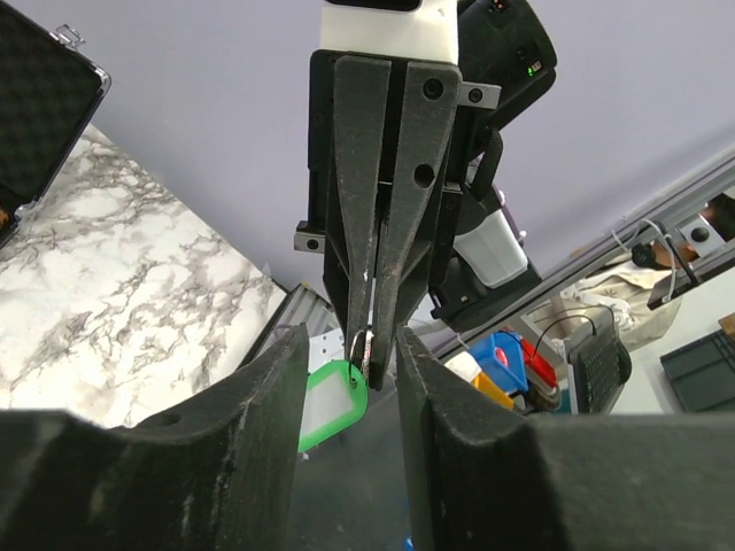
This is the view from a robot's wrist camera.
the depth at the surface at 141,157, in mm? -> Approx. 841 mm
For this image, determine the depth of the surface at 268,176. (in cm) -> Approx. 82.5 cm
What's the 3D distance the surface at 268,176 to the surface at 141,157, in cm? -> Approx. 24.7 cm
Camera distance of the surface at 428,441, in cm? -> Approx. 5.9 cm
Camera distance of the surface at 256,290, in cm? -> Approx. 84.2 cm
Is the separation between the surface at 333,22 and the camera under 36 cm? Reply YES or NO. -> YES
